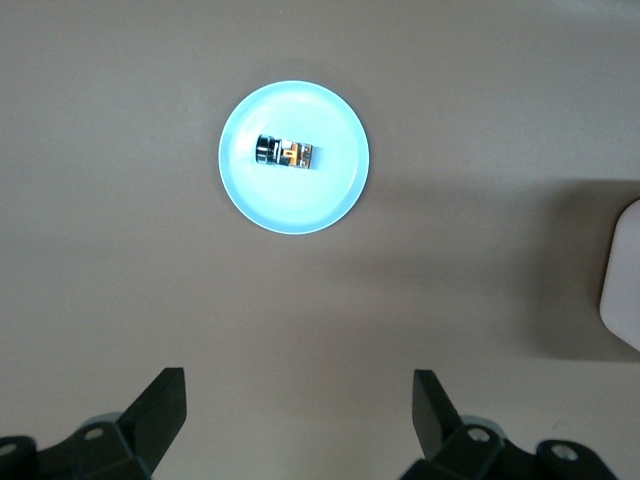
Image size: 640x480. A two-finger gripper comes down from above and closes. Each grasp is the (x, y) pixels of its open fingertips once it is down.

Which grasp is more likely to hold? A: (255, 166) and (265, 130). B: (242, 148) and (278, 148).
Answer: A

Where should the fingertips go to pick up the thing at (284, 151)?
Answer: [[280, 174], [288, 132]]

